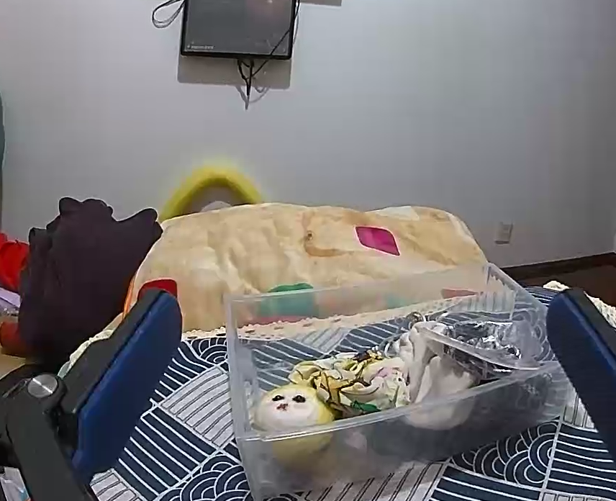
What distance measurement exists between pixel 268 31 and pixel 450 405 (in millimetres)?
1432

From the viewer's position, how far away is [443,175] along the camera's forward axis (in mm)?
1778

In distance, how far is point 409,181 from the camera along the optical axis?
5.775 ft

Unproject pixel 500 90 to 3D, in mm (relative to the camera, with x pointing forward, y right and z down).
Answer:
(1677, 823, -671)

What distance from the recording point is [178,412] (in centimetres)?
34.4

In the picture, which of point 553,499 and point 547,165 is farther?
point 547,165

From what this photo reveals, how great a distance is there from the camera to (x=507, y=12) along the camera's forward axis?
60.96 inches

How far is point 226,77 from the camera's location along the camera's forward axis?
1.496 metres

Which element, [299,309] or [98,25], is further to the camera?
[98,25]

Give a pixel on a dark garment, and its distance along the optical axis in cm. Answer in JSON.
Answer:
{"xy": [83, 271], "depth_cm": 72.7}

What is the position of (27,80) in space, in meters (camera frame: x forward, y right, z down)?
(1.358, -1.101, -0.577)

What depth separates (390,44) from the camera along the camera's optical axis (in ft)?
5.041

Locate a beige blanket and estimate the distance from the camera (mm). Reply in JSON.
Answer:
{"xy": [314, 242], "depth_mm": 866}

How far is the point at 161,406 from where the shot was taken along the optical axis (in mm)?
348

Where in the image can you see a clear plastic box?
(249,450)

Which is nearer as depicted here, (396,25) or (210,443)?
(210,443)

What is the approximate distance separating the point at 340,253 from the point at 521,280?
5.141 ft

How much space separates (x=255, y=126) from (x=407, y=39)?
2.234ft

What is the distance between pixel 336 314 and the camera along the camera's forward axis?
39.8 centimetres

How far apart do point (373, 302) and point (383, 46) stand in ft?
4.648
